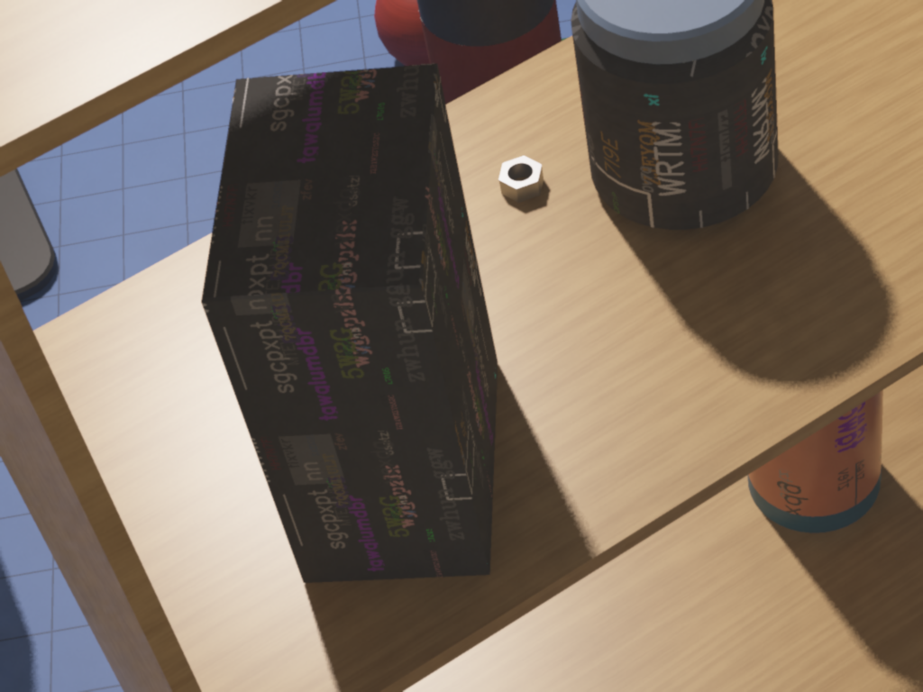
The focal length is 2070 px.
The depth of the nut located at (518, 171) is eighty-five centimetres.
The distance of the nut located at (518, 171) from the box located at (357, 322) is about twenty-four centimetres.
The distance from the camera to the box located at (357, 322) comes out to sixty-two centimetres.
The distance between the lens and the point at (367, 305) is sixty-two centimetres.
